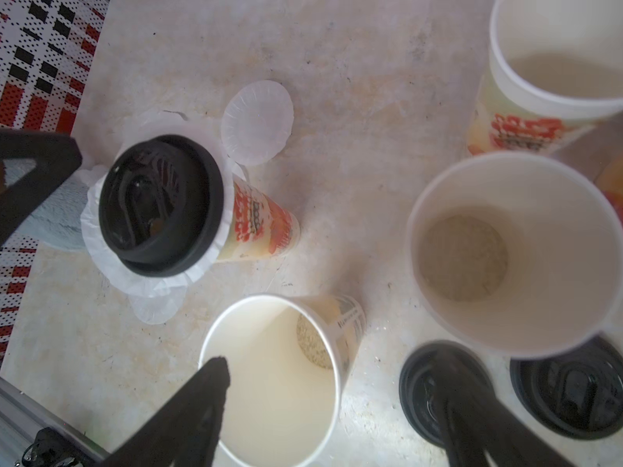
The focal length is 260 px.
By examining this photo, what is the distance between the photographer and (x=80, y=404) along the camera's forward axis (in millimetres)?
432

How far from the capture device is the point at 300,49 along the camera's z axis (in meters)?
0.374

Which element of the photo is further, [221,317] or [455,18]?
[455,18]

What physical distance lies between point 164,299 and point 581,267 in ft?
1.476

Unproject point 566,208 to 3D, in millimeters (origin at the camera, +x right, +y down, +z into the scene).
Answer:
(126, -12, 121)

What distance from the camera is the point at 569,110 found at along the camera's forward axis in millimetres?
120

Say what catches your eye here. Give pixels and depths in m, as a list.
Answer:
- loose lid [415, 387]: 0.257 m

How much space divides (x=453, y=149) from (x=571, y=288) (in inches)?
8.05

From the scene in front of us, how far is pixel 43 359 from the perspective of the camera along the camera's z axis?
1.552 feet

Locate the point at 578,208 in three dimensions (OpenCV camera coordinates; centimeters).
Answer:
(12.6, -1.1, 11.5)

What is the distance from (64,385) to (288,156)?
496 millimetres

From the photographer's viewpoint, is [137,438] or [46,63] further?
[46,63]

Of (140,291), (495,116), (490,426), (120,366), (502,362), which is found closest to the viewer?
(490,426)

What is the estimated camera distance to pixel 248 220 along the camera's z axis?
0.214m

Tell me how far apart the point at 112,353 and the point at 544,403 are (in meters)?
0.548

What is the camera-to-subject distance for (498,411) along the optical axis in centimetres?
6.5

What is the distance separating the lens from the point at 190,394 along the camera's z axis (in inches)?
2.99

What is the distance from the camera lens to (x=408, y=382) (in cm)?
26.4
